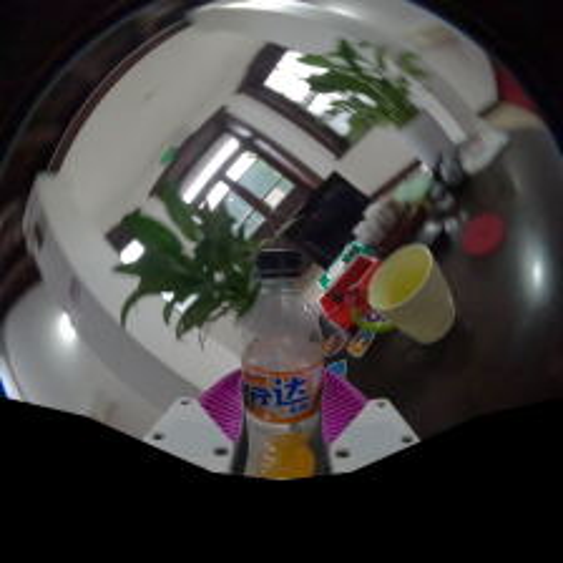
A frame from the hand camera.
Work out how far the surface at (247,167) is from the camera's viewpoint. 3242 mm.
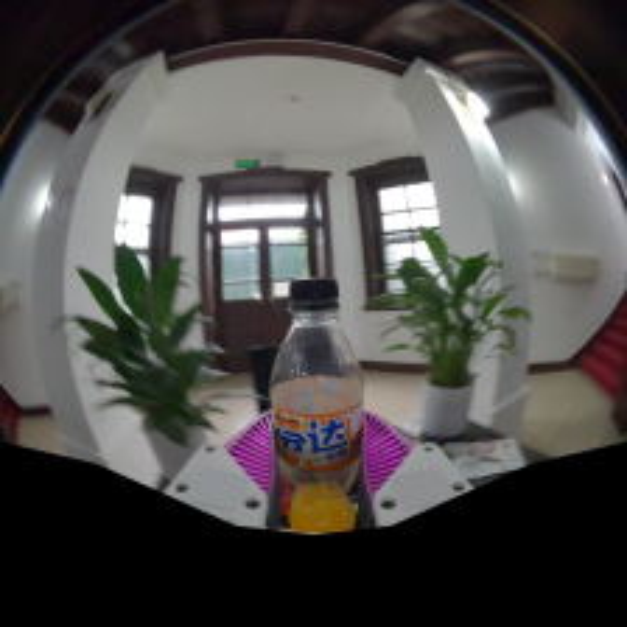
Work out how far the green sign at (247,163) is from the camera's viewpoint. 2961 mm.
